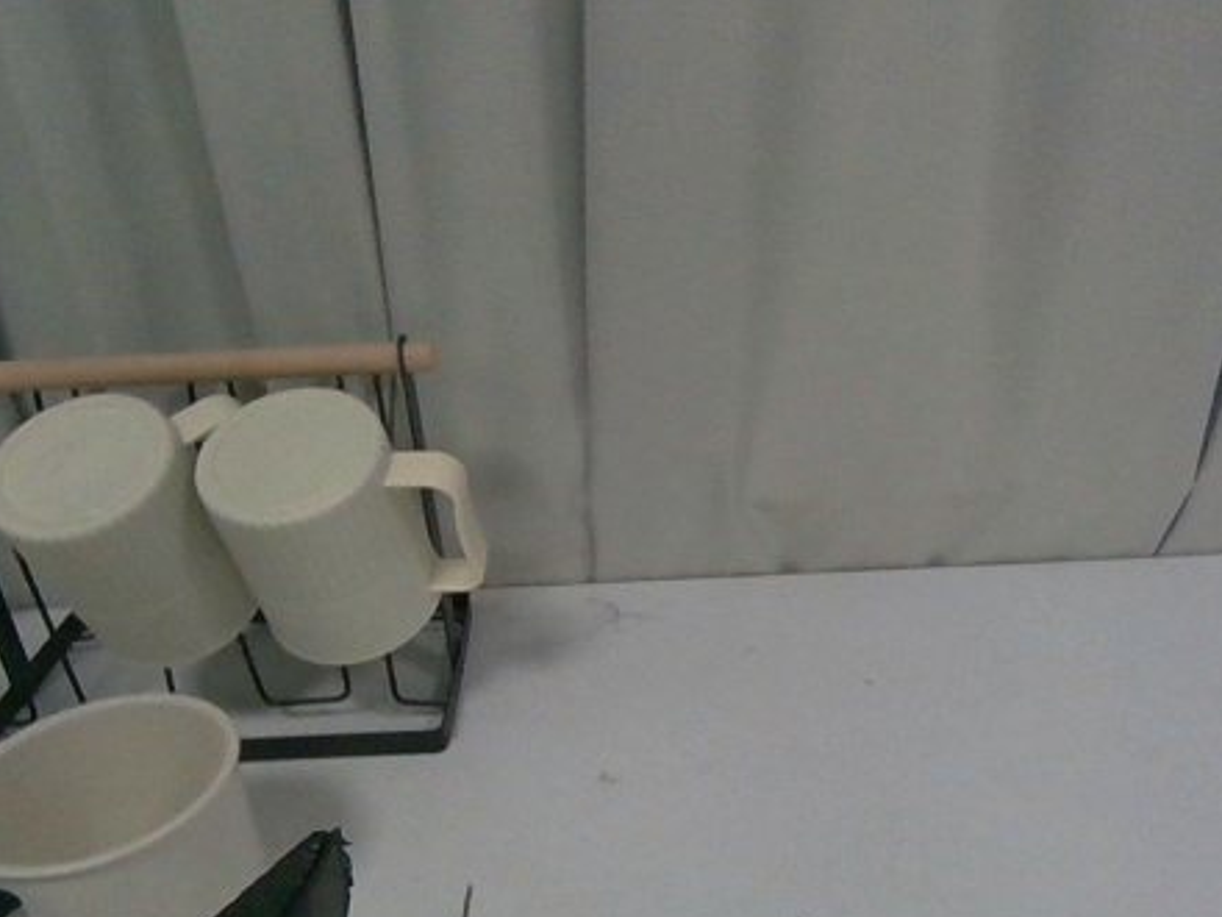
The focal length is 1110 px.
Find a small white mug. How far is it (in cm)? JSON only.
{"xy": [93, 498], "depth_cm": 42.0}
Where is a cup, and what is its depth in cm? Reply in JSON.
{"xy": [118, 873], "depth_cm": 34.4}
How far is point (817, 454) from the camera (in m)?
0.607
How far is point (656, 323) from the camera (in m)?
0.546
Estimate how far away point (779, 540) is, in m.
0.646
